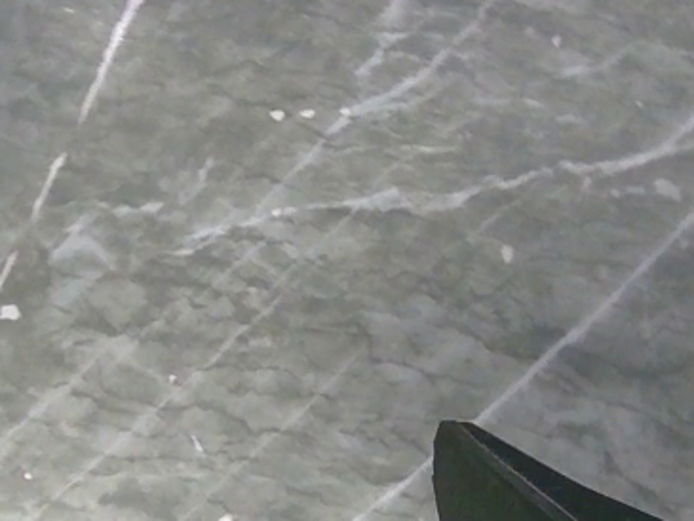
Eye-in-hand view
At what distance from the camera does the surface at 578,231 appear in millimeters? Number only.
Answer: 287
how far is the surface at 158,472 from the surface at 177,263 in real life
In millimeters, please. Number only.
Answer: 74
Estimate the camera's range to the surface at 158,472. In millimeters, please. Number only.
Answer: 278
